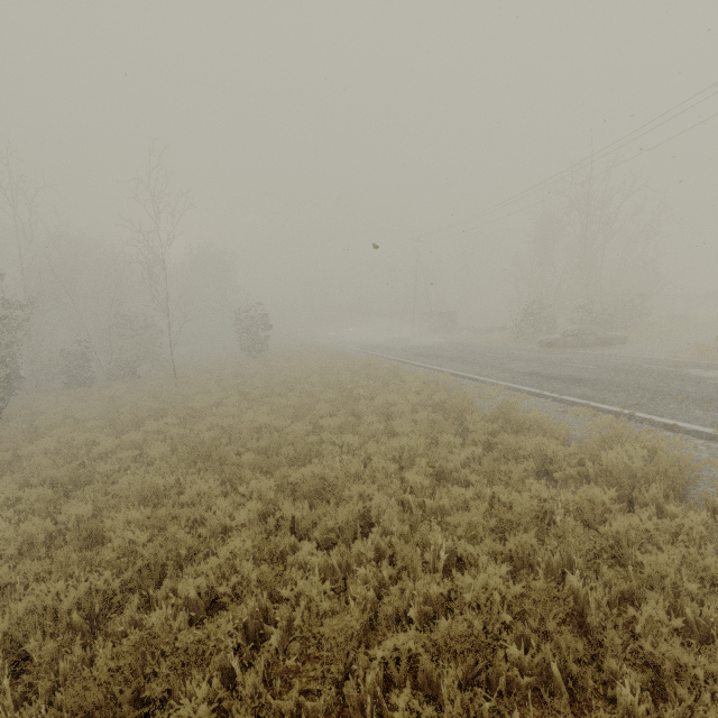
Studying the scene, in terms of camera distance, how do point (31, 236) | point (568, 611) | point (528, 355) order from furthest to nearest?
1. point (31, 236)
2. point (528, 355)
3. point (568, 611)

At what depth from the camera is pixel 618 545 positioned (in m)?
4.38

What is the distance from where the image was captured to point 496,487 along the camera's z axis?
5.79m

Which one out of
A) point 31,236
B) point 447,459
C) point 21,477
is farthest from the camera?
point 31,236

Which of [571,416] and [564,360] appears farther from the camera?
[564,360]

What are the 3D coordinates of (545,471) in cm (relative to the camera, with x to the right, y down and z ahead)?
(347, 210, 668)

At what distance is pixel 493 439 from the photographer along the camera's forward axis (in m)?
7.85

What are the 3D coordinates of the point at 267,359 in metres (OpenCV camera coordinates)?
(-7.78, 0.05, 30.53)

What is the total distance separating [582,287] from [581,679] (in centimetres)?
2776

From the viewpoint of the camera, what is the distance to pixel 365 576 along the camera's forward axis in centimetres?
435

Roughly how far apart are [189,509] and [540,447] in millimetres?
6421

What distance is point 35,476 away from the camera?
760cm

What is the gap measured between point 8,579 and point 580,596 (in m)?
7.10

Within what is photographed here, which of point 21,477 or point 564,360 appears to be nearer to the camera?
point 21,477

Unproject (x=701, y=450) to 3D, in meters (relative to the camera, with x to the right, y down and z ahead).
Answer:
(6.43, 1.71, 6.73)

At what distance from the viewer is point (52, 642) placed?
3576 millimetres

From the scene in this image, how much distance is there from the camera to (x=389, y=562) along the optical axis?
4.87 m

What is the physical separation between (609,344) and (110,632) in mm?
23486

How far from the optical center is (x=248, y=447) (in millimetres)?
8789

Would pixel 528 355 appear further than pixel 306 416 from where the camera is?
Yes

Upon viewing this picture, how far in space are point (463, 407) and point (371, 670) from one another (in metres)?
7.33

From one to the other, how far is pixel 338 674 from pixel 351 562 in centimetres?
128
